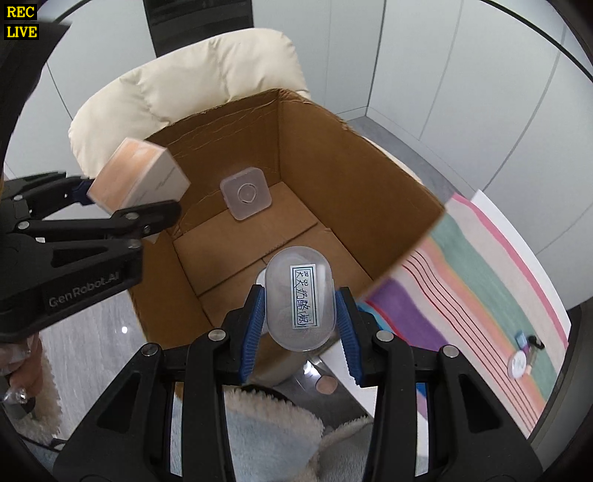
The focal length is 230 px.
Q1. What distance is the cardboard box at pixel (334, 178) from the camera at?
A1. 0.329 m

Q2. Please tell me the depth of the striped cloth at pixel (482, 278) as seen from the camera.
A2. 0.331 m

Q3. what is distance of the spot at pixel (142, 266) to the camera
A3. 0.081 m

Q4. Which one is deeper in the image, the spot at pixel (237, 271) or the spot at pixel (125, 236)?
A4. the spot at pixel (237, 271)

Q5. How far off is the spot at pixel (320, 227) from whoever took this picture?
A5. 0.431 m

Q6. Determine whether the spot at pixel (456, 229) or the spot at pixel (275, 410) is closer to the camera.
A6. the spot at pixel (275, 410)

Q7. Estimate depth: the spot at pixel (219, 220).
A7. 0.435 m

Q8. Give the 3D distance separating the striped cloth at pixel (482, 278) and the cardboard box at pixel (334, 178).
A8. 0.349 m

